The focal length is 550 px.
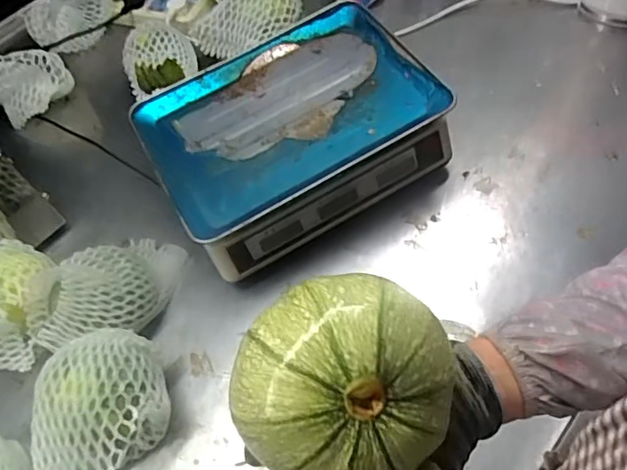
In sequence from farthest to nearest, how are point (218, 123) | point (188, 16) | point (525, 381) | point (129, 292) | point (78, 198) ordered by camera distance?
point (188, 16)
point (78, 198)
point (218, 123)
point (129, 292)
point (525, 381)

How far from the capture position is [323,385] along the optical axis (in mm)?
252

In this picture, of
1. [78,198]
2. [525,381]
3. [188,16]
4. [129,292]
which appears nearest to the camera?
[525,381]

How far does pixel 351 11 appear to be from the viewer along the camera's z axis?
70.1 centimetres

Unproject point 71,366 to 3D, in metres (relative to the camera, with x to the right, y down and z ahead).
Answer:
(-0.223, 0.122, 0.517)

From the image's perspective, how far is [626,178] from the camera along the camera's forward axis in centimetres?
65.3

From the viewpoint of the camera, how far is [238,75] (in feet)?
2.272

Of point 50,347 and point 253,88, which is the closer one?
point 50,347

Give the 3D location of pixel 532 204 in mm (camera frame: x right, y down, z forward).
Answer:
(264, -37, 653)

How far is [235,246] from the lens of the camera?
1.982 feet

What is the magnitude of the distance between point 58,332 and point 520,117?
2.010ft

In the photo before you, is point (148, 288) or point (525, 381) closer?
point (525, 381)

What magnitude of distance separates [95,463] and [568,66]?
764 millimetres

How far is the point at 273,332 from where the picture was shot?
269mm

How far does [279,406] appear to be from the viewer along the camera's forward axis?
0.827 feet

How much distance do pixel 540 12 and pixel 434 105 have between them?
1.135 feet

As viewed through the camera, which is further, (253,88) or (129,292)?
(253,88)

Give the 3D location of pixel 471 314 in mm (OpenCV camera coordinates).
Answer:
(172, 87, 593)

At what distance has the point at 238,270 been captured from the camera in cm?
61.5

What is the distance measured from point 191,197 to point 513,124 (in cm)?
42.2

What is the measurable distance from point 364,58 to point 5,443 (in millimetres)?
576

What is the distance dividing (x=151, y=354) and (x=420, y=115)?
1.257 ft

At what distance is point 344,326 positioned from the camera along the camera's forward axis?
25.9 centimetres
